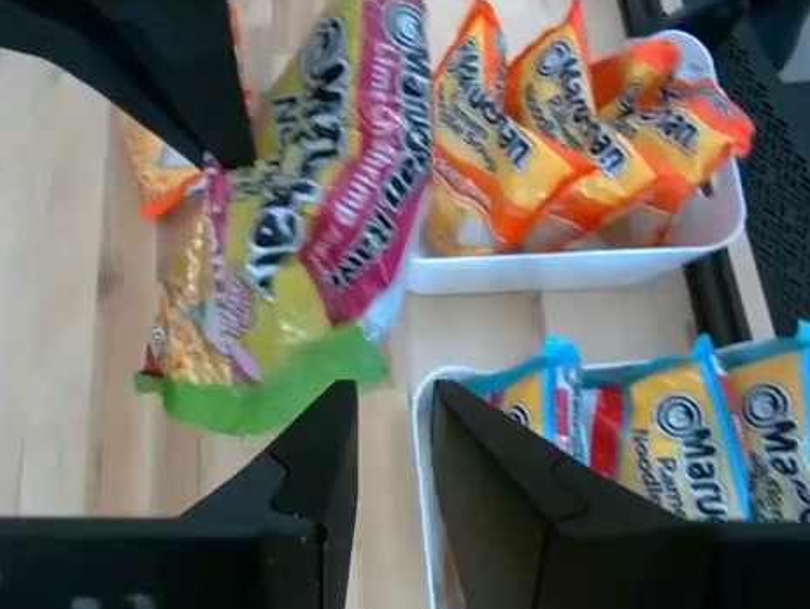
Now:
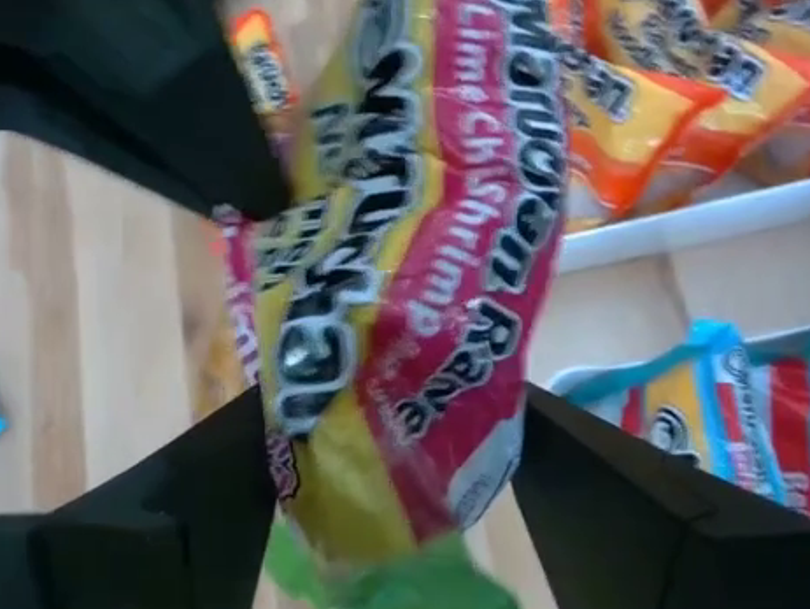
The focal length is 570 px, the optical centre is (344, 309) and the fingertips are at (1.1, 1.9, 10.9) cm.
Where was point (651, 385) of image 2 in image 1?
[508, 388]
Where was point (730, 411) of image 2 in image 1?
[562, 411]
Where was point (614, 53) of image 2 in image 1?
[525, 119]
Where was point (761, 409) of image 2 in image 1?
[585, 419]
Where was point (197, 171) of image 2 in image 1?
[198, 124]
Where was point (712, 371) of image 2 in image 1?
[555, 378]
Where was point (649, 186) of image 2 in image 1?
[533, 231]
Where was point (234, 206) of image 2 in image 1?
[215, 156]
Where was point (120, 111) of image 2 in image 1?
[160, 73]
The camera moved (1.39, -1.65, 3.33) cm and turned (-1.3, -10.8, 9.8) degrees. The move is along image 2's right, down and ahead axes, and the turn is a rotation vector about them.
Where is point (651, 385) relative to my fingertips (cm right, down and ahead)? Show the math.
In image 1: (508, 388)
Lens distortion: small
Without the rotation = (508, 388) rotated by (1.3, 10.8, -9.8) degrees = (643, 340)
Disparity in y = 340 - 385 = -45 px
Pixels from centre = 340 - 309 = 31 px
Depth = (focal length * move down - pixels from centre * move ahead) / disparity = (570 * (-1.65) - 31 * 3.33) / (-45) = (-940.5 - 103.23) / (-45) = -1043.73 / (-45) = 23.2 cm
Right of the camera = (x - centre x) * depth / focal length = (651 - 344) * 23.2 / 570 = 12.5 cm
Down from the camera = (y - centre y) * depth / focal length = (385 - 309) * 23.2 / 570 = 3.1 cm
From the fingertips = (right, down, depth) - fingertips = (12.5, 3.1, 23.2) - (1.1, 1.9, 10.9) = (11.4, 1.2, 12.3) cm
Is that point where the fingertips would close? no
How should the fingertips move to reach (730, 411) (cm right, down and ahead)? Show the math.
In image 1: (562, 411)
Lens distortion: small
Without the rotation = (562, 411) rotated by (1.3, 10.8, -9.8) degrees = (710, 355)
Disparity in y = 355 - 411 = -56 px
Pixels from centre = 355 - 309 = 46 px
Depth = (focal length * move down - pixels from centre * move ahead) / disparity = (570 * (-1.65) - 46 * 3.33) / (-56) = (-940.5 - 153.18) / (-56) = -1093.68 / (-56) = 19.5 cm
Right of the camera ~ 13.4 cm
Down from the camera ~ 3.5 cm
From the fingertips = (right, down, depth) - fingertips = (13.4, 3.5, 19.5) - (1.1, 1.9, 10.9) = (12.3, 1.6, 8.6) cm
Is that point where the fingertips would close? no
